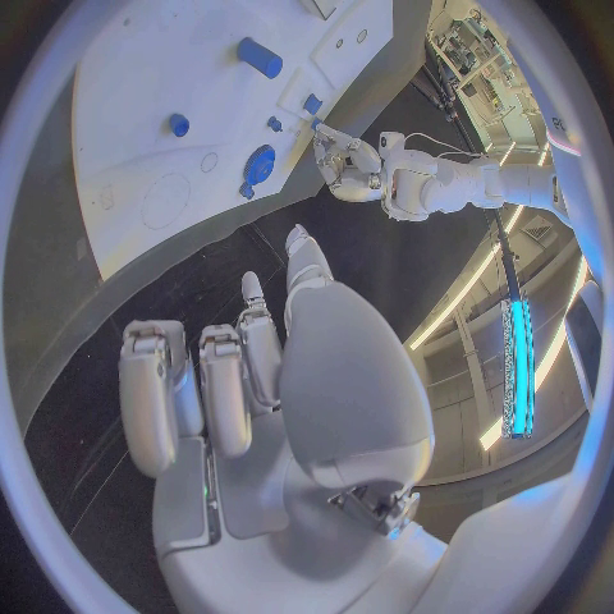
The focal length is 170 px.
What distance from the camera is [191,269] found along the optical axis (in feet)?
2.26

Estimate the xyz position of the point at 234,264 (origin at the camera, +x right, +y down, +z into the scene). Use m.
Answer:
(-0.350, -0.183, 0.859)

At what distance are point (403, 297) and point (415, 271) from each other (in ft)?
0.54

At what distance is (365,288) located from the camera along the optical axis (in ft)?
3.60

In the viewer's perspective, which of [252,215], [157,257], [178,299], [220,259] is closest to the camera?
[157,257]

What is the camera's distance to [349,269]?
1.06 metres

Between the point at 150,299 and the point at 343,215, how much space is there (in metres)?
1.00

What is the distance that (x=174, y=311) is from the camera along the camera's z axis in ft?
1.94

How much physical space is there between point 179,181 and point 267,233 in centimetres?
90.2

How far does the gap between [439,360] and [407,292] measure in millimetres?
1822

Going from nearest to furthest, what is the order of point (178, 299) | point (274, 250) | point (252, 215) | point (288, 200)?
point (252, 215)
point (288, 200)
point (178, 299)
point (274, 250)

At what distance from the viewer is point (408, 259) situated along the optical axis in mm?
965

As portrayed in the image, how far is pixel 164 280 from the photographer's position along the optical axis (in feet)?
1.94

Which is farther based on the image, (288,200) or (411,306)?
(411,306)

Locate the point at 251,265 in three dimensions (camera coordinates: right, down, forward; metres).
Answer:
(-0.276, -0.186, 0.921)

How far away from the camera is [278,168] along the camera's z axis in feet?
1.00

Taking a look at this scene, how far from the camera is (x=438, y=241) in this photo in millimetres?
876

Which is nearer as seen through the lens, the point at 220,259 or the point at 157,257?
the point at 157,257

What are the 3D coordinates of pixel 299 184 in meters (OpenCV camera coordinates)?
(-0.004, -0.308, 0.490)

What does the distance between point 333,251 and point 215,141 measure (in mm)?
939

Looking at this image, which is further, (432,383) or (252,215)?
(432,383)

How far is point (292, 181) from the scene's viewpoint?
0.42m

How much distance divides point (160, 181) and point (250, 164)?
137 mm
